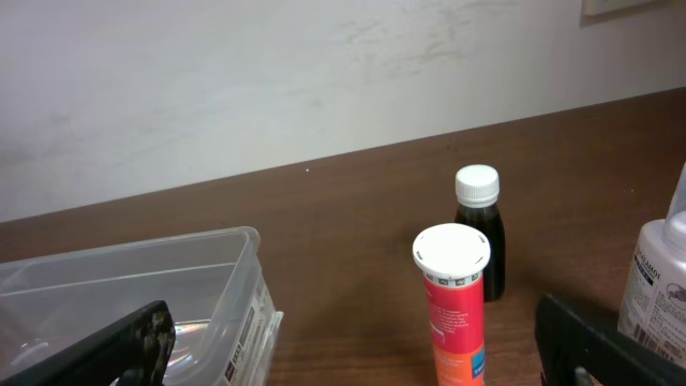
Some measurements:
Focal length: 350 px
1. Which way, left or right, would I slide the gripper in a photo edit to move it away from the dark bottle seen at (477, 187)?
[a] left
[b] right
a
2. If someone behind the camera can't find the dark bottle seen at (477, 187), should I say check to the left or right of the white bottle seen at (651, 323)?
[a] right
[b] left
b
